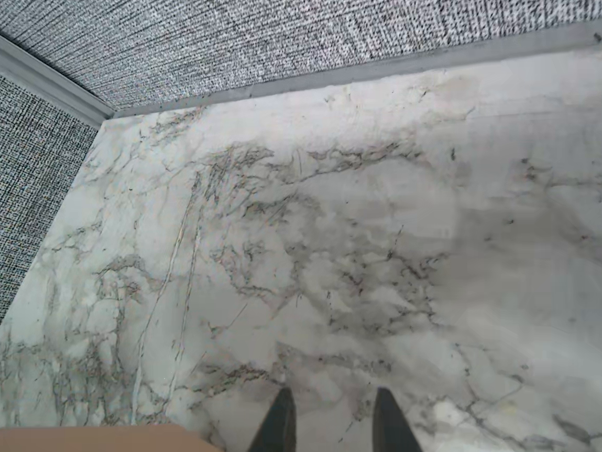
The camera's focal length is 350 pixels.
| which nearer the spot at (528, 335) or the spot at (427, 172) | spot at (528, 335) |
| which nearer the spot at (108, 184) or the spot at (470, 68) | spot at (470, 68) |
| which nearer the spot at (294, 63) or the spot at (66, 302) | spot at (294, 63) |
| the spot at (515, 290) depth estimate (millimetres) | 170 |
